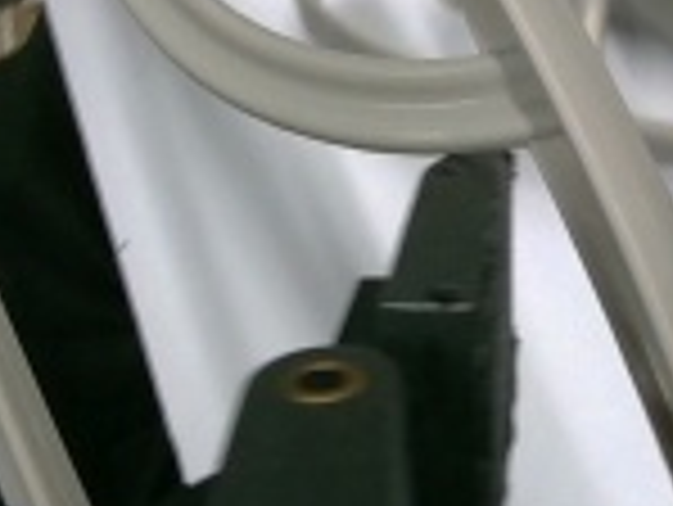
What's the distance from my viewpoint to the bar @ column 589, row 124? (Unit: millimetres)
91 millimetres
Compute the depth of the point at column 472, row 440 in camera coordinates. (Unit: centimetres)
8 centimetres
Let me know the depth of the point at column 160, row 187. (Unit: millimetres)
228 millimetres
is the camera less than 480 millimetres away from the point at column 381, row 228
yes
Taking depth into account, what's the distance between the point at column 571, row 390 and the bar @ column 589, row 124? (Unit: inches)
4 inches
